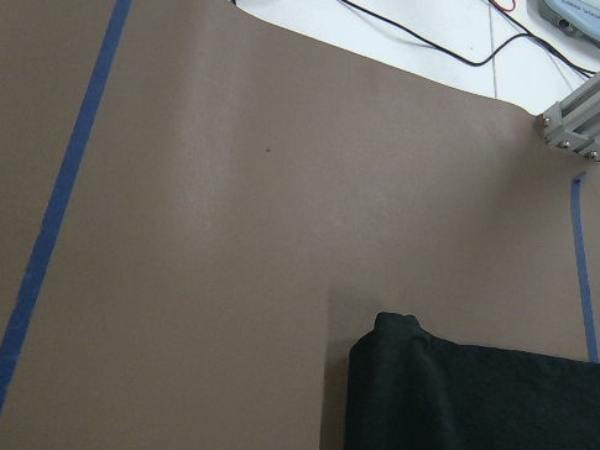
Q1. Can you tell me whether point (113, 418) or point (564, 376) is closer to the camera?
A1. Point (113, 418)

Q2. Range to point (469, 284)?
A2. 42.7 centimeters

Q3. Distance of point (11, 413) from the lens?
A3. 29.3 centimeters

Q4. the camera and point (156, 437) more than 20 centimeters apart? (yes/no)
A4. Yes

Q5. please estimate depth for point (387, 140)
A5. 45.3 centimeters

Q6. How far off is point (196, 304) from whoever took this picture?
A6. 34.8 centimeters

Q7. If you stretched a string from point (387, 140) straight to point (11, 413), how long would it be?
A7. 31.3 centimeters

